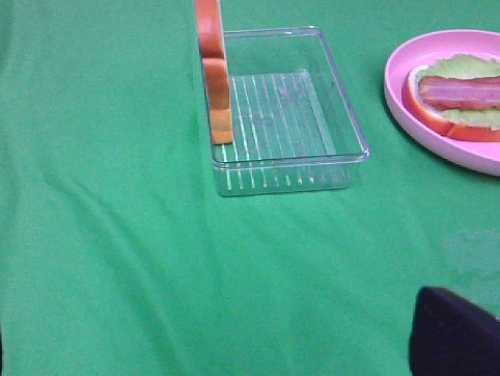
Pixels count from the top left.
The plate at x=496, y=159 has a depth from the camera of 17.4 inches.
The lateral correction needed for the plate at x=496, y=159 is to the right.
